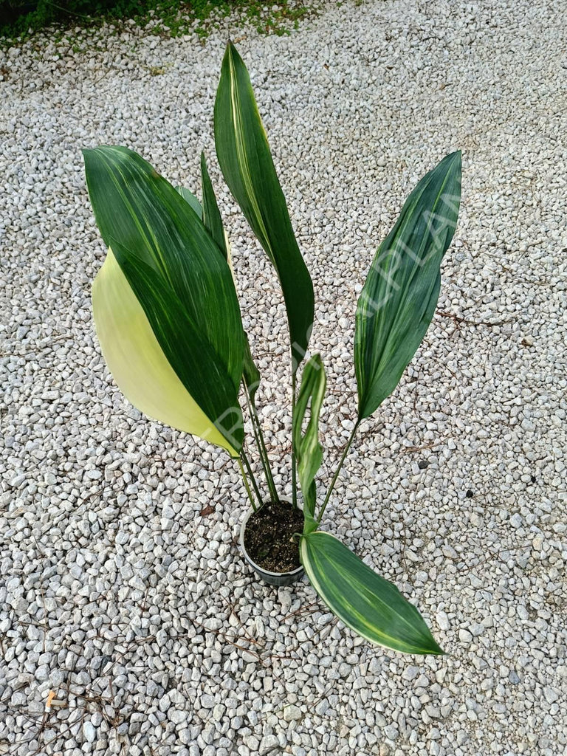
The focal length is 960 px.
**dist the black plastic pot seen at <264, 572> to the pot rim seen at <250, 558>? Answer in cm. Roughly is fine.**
4 centimeters.

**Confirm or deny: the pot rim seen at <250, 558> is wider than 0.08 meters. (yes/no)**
Yes.

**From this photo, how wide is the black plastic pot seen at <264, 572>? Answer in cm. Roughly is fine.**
14 centimeters.

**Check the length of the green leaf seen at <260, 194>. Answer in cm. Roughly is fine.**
47 centimeters.

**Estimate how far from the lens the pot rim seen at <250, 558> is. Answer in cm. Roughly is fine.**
181 centimeters.

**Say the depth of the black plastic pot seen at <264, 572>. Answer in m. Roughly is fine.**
1.78 meters.

